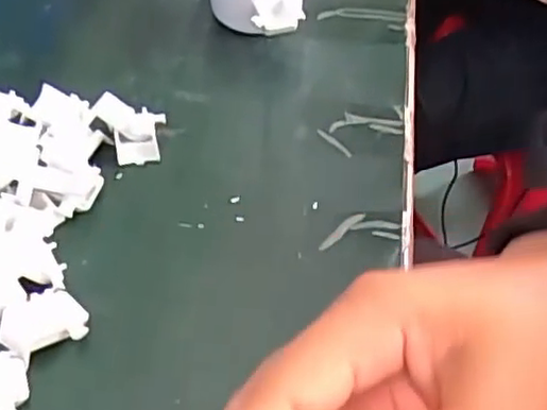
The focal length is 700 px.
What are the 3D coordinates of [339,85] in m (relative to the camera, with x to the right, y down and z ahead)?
(0.040, -0.071, 0.417)

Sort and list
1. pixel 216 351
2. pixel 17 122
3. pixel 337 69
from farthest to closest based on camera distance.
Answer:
pixel 337 69, pixel 17 122, pixel 216 351

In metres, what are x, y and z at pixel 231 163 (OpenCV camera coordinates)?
(-0.022, -0.022, 0.372)

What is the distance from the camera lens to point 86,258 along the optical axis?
13.08 inches

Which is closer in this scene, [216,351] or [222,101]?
[216,351]

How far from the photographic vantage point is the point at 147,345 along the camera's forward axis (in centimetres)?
30.6

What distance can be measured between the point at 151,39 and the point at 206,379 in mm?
245

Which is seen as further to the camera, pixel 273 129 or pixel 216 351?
pixel 273 129

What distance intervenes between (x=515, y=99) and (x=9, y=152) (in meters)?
0.562

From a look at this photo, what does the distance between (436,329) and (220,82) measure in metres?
0.262

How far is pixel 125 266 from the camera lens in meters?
0.334

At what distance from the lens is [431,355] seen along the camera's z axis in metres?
0.191

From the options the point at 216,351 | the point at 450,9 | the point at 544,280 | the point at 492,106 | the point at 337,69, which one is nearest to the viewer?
the point at 544,280

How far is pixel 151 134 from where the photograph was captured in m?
0.375

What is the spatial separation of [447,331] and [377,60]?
0.273 m

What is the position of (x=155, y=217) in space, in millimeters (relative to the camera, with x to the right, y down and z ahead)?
(-57, 6, 350)

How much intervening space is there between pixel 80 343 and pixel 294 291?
0.318ft

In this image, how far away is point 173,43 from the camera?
45.1cm

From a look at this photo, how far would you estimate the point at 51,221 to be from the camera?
343 mm

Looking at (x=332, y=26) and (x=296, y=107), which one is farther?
(x=332, y=26)

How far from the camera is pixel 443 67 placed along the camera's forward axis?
0.817m

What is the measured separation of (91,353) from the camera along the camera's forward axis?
300 mm
